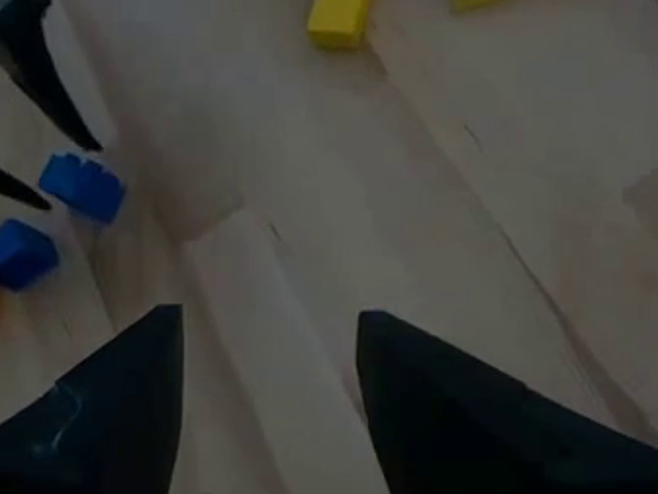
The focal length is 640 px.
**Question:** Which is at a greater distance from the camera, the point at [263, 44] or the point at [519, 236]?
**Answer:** The point at [263, 44]

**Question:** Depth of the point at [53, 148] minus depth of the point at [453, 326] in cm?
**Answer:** Roughly 7.5 cm

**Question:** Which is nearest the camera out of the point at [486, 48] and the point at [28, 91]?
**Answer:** The point at [28, 91]

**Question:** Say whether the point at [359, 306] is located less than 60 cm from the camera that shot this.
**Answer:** Yes

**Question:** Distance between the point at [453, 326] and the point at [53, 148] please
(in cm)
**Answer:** Roughly 24.6 cm

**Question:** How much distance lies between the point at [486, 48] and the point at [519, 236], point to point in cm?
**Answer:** Roughly 9.4 cm

